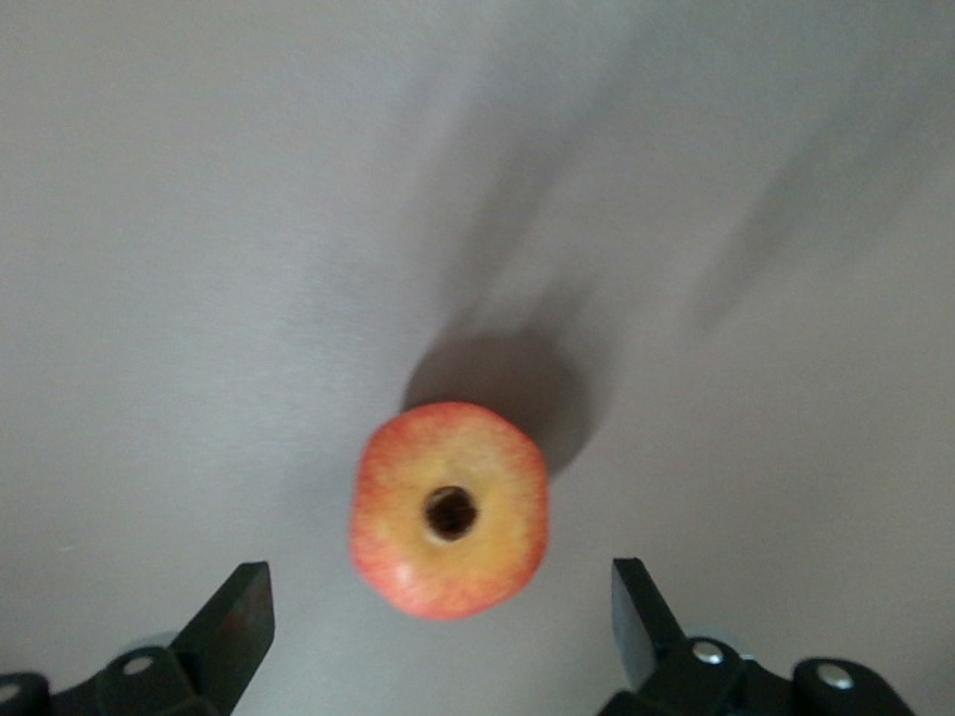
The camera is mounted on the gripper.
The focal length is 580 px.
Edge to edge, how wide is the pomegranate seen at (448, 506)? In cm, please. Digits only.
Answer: 6.5
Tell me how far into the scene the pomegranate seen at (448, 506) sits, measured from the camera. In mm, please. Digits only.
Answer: 191
